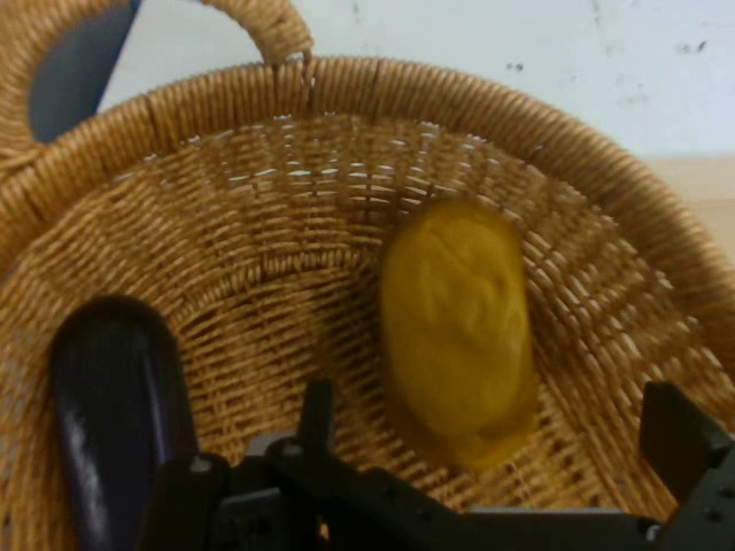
The estimated length of the dull yellow-orange potato is 83 mm.
The breadth of the dull yellow-orange potato is about 43 mm.
As for the dull yellow-orange potato and the wicker basket, the farther away is the wicker basket.
